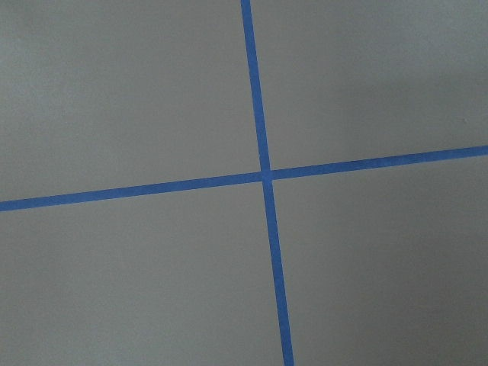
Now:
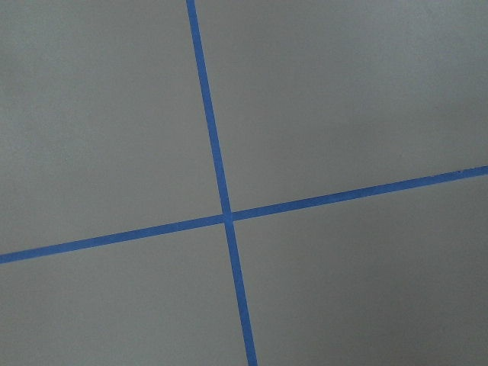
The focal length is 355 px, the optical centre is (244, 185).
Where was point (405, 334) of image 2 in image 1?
[452, 314]
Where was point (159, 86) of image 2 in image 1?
[198, 23]
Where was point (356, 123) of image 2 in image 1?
[417, 79]
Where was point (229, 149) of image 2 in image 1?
[272, 99]
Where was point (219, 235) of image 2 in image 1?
[255, 194]
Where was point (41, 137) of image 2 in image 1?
[63, 73]
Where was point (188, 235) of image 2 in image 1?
[222, 192]
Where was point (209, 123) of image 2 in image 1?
[251, 69]
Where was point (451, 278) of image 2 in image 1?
out of view
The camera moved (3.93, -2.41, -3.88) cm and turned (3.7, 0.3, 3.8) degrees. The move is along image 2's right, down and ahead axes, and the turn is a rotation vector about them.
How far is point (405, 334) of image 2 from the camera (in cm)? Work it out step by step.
Match in image 1: (452, 314)
Lens distortion: small
Without the rotation = (452, 314) rotated by (-3.7, -0.3, -3.8) degrees = (464, 326)
Shift in x = 464 - 405 = 59 px
Pixels from centre = 464 - 244 = 220 px
Depth = (focal length * move right - pixels from centre * move ahead) / shift = (355 * 3.93 - 220 * (-3.88)) / 59 = (1395.15 - (-853.6)) / 59 = 2248.75 / 59 = 38.1 cm
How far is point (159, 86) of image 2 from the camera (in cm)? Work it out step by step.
Match in image 1: (198, 23)
Lens distortion: small
Without the rotation = (198, 23) rotated by (-3.7, -0.3, -3.8) degrees = (188, 53)
Shift in y = 53 - 86 = -33 px
Pixels from centre = 53 - 185 = -132 px
Depth = (focal length * move down - pixels from centre * move ahead) / shift = (355 * (-2.41) - (-132) * (-3.88)) / (-33) = (-855.55 - 512.16) / (-33) = -1367.71 / (-33) = 41.4 cm
